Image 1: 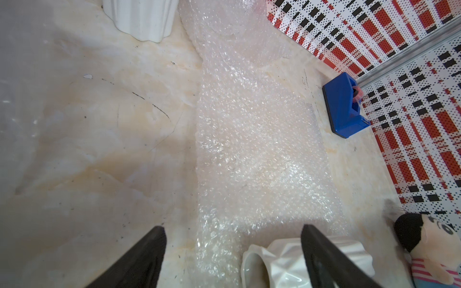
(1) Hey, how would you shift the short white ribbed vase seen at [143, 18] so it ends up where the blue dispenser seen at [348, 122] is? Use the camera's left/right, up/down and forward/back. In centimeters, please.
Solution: 38.6 right, 9.0 down, 20.5 forward
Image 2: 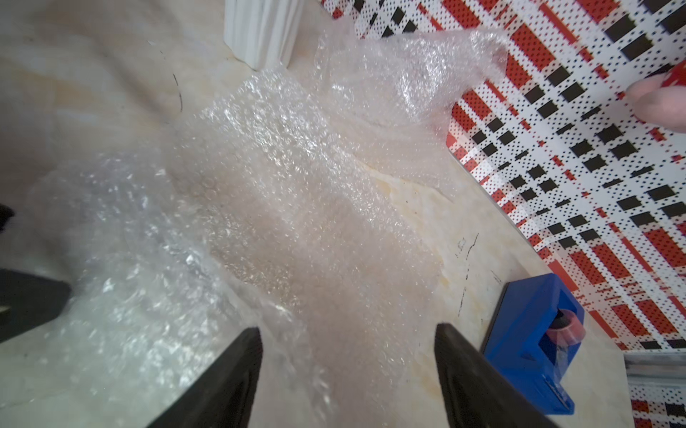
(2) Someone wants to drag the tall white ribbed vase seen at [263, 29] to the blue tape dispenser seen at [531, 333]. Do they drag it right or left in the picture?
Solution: right
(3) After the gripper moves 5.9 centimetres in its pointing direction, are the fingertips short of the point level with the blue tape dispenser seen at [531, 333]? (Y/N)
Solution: Y.
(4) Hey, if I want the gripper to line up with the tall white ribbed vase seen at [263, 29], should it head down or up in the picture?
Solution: up
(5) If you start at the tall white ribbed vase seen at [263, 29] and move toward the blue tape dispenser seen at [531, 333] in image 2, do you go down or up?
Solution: down
